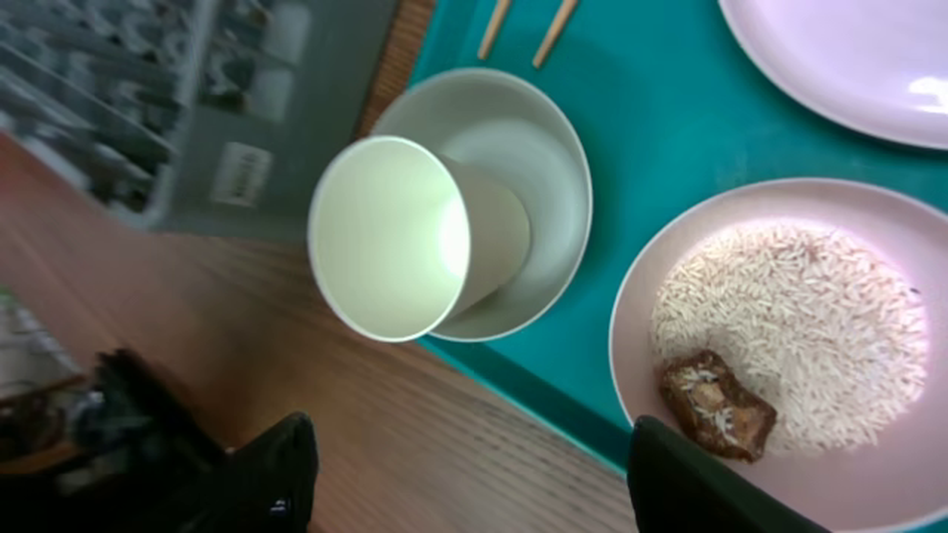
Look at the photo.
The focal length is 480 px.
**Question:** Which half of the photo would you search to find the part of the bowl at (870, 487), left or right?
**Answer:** right

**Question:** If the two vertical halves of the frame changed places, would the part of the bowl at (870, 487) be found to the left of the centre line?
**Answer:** yes

